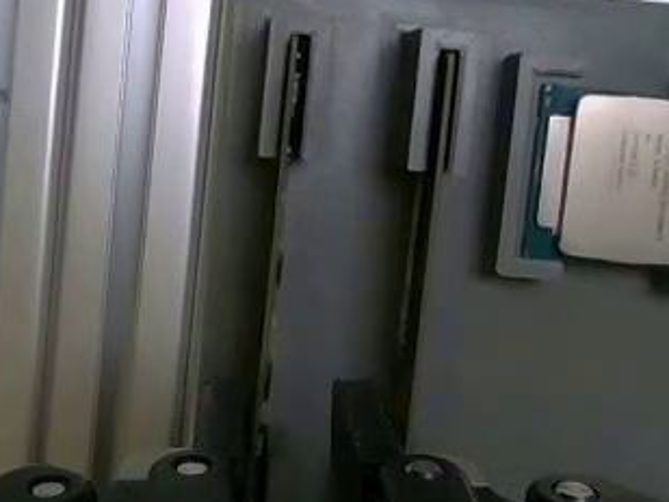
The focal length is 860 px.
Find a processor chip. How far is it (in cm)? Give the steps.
Position in the image: (641, 200)
Edges: (637, 261), (654, 98)
Apparent size = sqrt((654 - 637)**2 + (261 - 98)**2) = 164 px
True size ~ 4.2 cm
Distance = focal length * true size / apparent size = 860 * 4.2 / 164 = 22.0 cm
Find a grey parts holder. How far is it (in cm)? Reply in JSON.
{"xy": [598, 368], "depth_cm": 23.1}
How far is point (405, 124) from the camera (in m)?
0.21
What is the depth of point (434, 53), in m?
0.20
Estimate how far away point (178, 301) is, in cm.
23.9
